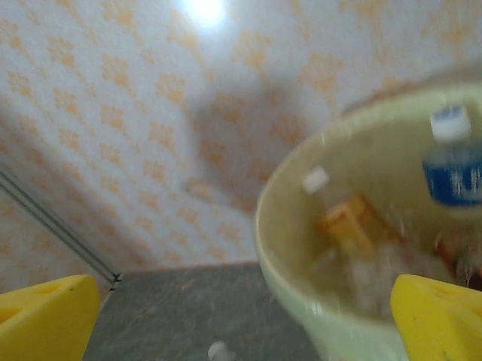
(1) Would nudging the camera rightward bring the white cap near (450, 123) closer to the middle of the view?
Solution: yes
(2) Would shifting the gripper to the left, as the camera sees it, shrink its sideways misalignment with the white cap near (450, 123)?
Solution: no
